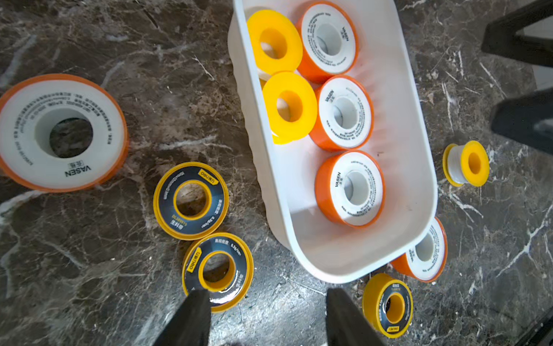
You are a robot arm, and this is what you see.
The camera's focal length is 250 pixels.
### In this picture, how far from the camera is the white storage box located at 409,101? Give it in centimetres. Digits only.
23.1

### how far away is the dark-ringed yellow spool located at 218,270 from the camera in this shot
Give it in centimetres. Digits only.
21.2

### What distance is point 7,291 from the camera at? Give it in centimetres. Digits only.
15.4

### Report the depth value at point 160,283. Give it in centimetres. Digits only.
19.3

